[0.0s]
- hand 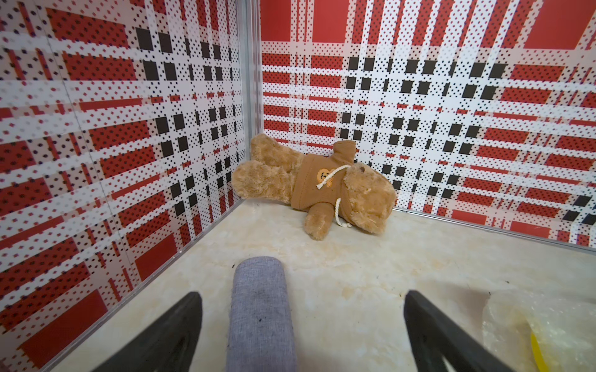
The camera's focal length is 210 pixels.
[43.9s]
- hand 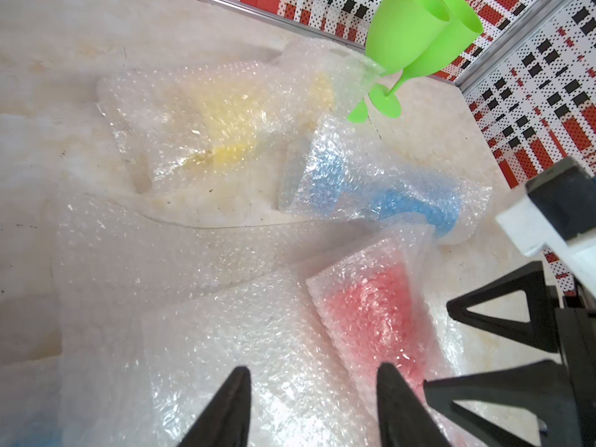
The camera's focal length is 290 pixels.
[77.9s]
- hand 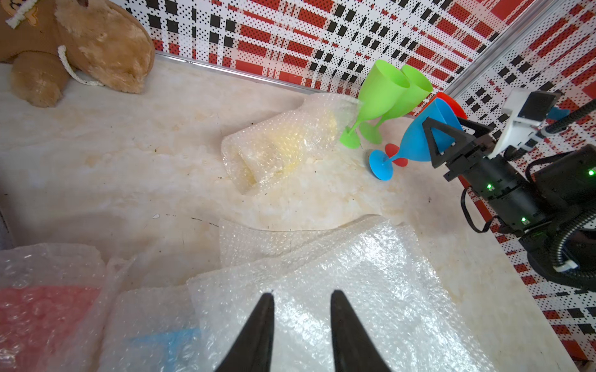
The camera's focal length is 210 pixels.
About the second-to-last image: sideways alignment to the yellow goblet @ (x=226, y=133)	Left by 7.1 centimeters.
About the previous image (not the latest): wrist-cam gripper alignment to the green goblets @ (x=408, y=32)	Right by 11.4 centimeters / up by 11.9 centimeters.
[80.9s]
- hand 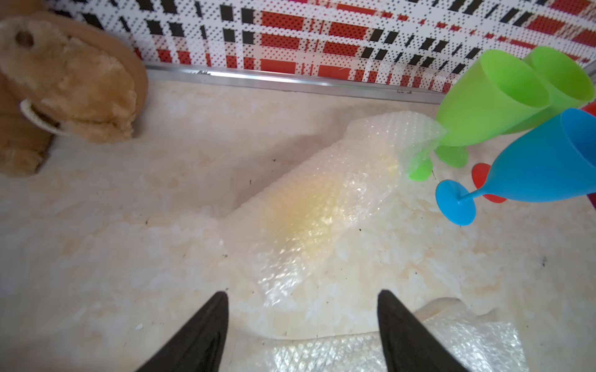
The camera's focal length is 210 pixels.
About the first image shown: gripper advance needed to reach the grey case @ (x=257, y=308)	7.6 centimeters.
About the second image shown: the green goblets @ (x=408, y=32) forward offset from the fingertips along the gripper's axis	33.5 centimeters.
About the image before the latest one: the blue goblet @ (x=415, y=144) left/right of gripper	Right.
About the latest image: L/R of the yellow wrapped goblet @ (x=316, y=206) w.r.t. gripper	Right.
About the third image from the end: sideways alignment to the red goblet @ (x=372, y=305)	Right by 5.5 centimeters.
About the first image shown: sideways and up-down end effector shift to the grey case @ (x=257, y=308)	Left by 4.5 centimeters / down by 11.7 centimeters.
